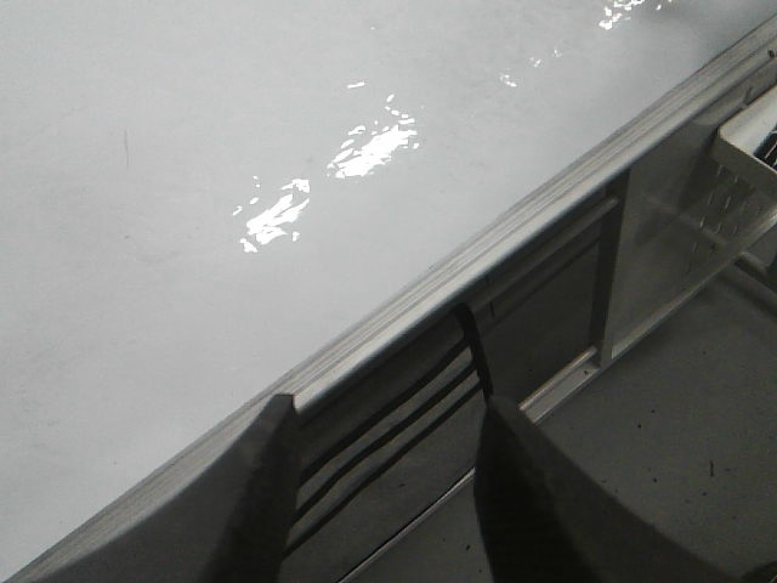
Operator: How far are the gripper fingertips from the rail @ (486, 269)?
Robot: Something like 0.200 m.
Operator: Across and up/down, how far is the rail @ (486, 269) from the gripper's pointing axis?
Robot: Move 0.053 m to the right and 0.037 m down.
